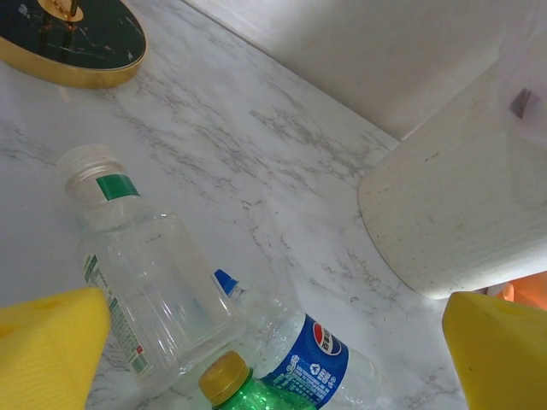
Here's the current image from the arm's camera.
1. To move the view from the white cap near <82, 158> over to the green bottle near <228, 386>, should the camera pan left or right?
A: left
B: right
B
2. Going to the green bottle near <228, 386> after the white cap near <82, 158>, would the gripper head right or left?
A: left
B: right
B
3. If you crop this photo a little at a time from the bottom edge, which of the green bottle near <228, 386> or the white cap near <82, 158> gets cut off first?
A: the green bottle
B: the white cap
A
